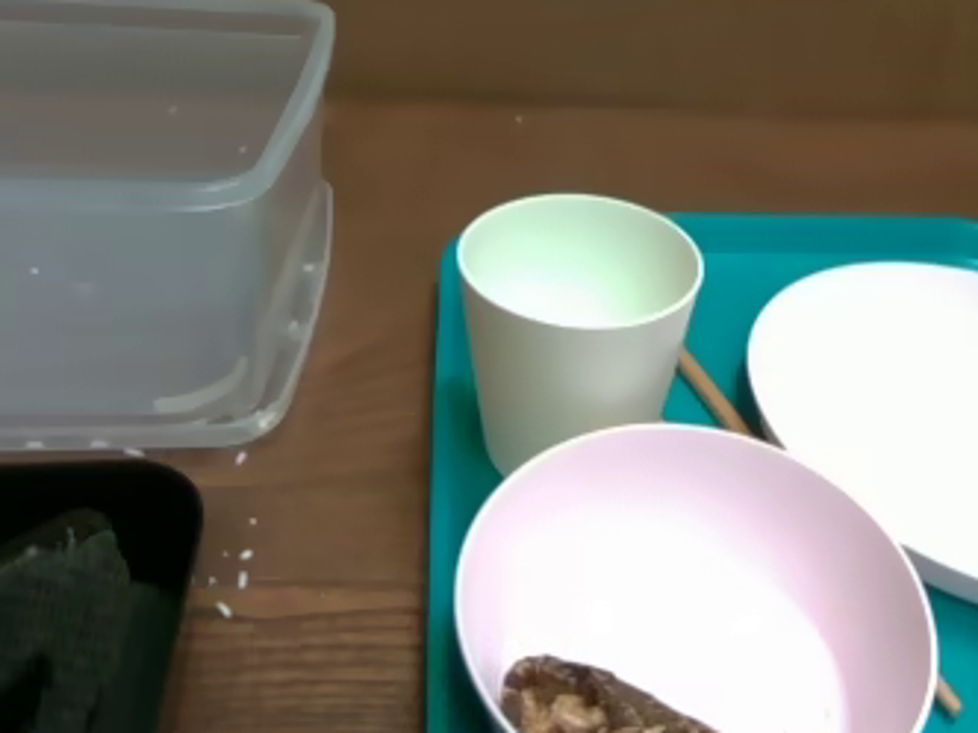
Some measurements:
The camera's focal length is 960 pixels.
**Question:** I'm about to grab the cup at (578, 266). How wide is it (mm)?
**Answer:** 67 mm

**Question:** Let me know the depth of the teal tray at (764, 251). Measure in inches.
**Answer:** 19 in

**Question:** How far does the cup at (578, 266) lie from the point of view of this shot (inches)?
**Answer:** 13 in

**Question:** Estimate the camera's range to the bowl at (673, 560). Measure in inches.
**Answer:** 11 in

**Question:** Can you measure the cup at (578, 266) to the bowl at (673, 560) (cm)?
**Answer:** 10 cm

